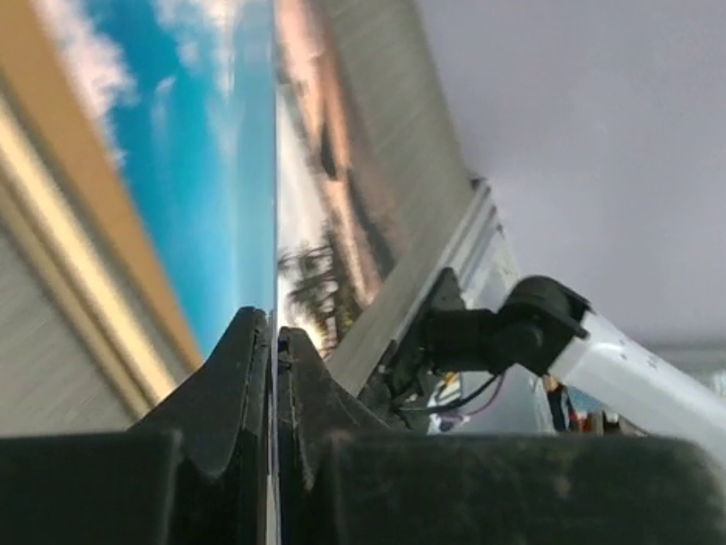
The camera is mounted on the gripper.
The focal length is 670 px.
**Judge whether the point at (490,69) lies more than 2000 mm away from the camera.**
no

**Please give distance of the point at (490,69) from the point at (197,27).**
About 503 mm, straight-line.

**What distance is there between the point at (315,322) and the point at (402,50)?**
Around 368 mm, point to point.

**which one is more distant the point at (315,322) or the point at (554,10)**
That would be the point at (554,10).

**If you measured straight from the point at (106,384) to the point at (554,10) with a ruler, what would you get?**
I get 676 mm.

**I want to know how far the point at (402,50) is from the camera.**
Approximately 745 mm.

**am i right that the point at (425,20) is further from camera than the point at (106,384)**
yes

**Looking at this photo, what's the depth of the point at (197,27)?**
Roughly 435 mm from the viewpoint.

